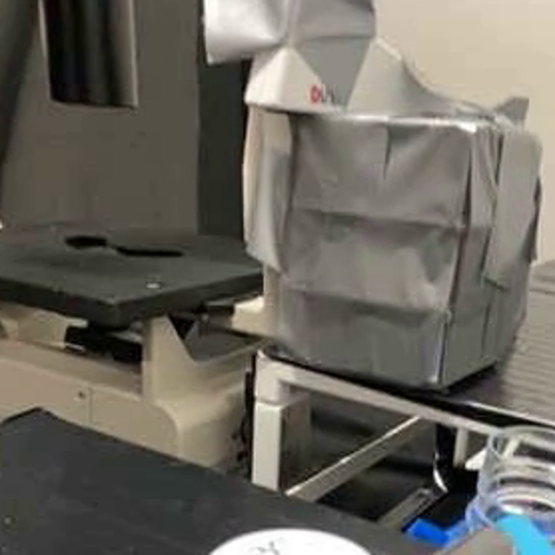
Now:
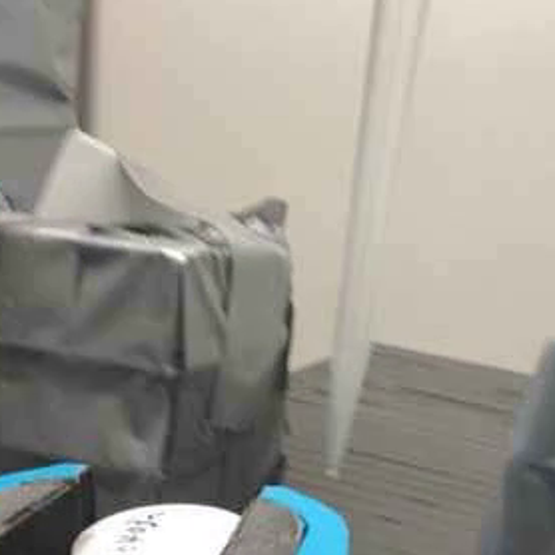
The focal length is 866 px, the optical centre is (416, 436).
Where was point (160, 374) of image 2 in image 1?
[452, 228]
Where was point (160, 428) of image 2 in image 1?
[450, 273]
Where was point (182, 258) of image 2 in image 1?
[472, 130]
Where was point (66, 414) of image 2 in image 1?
[375, 266]
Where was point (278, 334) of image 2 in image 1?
[530, 208]
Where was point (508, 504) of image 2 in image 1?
out of view
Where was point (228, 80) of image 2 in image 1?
[444, 11]
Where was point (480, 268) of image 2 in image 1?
out of view
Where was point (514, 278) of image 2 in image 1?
out of view
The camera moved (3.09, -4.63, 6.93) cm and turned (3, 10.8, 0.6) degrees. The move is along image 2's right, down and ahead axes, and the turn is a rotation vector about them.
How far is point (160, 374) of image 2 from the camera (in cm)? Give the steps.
Match in image 1: (452, 228)
Lens distortion: small
With the camera's turn undone = (452, 228) rotated by (-3, -10.8, -0.6) degrees = (286, 274)
Parallax in x = 286 - 160 = 126 px
Pixels from centre = 286 - 416 = -130 px
Depth = (focal length × move right - pixels from centre × move ahead) / parallax = (866 × 3.09 - (-130) × 6.93) / 126 = (2675.94 - (-900.9)) / 126 = 3576.84 / 126 = 28.4 cm
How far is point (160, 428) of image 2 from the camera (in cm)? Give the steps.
Match in image 1: (450, 273)
Lens distortion: small
With the camera's turn undone = (450, 273) rotated by (-3, -10.8, -0.6) degrees = (285, 319)
Parallax in x = 285 - 160 = 125 px
Pixels from centre = 285 - 416 = -131 px
Depth = (focal length × move right - pixels from centre × move ahead) / parallax = (866 × 3.09 - (-131) × 6.93) / 125 = (2675.94 - (-907.83)) / 125 = 3583.77 / 125 = 28.7 cm
